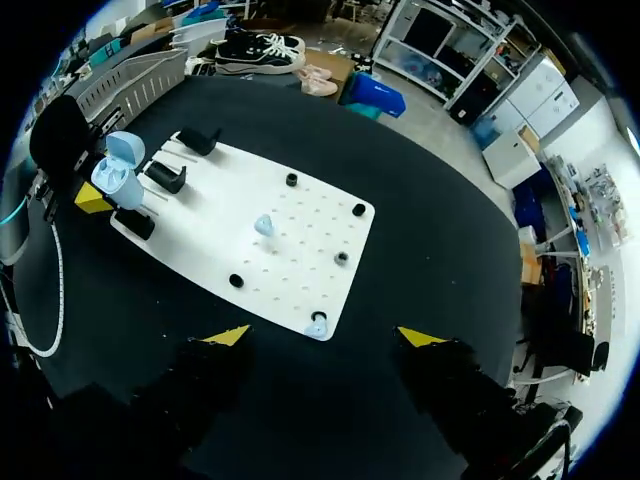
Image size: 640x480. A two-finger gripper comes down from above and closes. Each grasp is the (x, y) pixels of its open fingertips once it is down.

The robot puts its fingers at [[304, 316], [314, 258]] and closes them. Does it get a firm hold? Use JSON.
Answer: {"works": false, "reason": "finger_hits_object"}

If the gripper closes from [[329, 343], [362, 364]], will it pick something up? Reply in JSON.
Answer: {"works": false, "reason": "misses"}

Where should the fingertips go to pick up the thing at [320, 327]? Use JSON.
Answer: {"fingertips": [[298, 311], [331, 335]]}

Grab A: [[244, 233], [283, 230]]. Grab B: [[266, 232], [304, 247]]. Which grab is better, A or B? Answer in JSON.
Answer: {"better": "A", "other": "finger_hits_object"}

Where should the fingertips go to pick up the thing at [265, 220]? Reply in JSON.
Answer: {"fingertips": [[244, 236], [283, 231]]}

